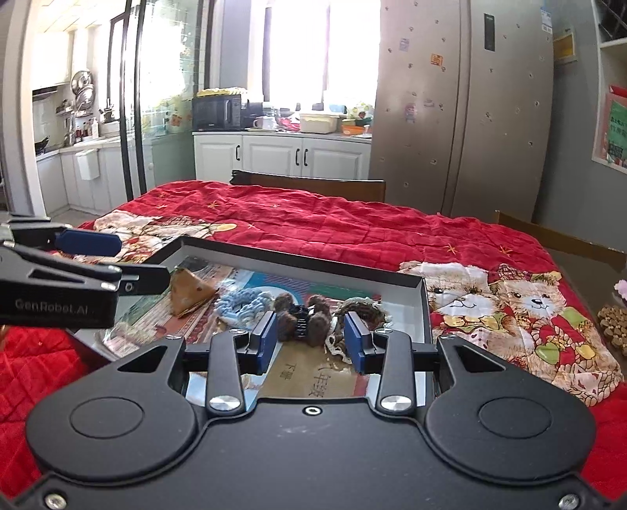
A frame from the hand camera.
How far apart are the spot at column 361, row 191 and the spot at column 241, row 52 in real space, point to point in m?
2.020 meters.
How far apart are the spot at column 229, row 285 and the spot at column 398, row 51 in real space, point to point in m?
1.315 meters.
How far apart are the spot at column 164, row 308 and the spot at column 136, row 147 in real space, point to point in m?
1.838 meters.
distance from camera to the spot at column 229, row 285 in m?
0.335 meters.
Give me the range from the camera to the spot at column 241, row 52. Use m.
1.983 meters.
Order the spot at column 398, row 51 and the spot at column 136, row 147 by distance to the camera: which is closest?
The spot at column 398, row 51.
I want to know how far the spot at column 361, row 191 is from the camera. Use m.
0.780 meters.
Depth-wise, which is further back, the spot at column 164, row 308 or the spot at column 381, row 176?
The spot at column 381, row 176.
